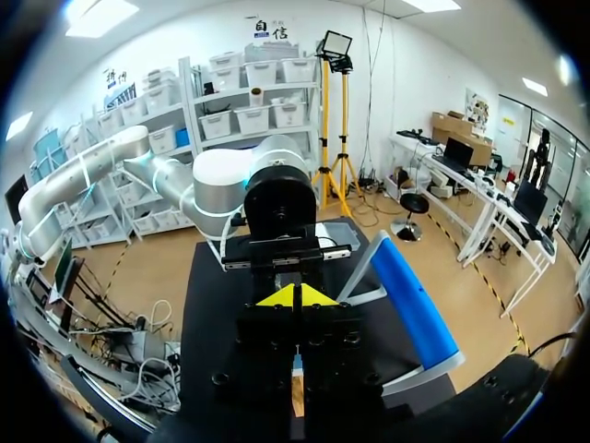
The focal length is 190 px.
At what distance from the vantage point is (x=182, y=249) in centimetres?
177.7

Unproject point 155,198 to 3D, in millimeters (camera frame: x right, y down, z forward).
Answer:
(-1552, -183, 1681)

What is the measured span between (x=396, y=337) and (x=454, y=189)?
2.964 meters

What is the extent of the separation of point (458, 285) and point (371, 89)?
2.408 metres

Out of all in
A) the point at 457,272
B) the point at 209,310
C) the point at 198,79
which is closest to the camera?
the point at 209,310

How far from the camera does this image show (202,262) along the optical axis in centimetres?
67.0

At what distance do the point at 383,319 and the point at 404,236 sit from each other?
156.8cm

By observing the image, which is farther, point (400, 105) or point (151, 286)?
point (400, 105)

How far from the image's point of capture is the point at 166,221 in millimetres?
1818

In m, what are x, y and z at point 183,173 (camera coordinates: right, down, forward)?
(-0.258, -0.094, 0.375)

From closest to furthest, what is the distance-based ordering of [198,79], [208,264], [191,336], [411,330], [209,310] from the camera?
1. [411,330]
2. [191,336]
3. [209,310]
4. [208,264]
5. [198,79]

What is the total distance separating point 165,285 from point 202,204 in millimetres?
1660

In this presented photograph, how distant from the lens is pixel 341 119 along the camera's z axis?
2.141m

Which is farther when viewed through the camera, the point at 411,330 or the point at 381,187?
the point at 381,187

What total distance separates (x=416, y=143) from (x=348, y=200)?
110.6 centimetres

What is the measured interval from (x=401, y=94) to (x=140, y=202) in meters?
3.604

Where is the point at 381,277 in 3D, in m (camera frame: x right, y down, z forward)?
(0.164, 0.123, 0.351)

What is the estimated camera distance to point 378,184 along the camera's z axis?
263.6 centimetres

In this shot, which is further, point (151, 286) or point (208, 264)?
point (151, 286)

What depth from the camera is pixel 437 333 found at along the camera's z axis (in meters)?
0.192

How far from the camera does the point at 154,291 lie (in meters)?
1.337

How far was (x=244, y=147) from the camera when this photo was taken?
216.2 centimetres

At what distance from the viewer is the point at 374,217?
2.115 meters
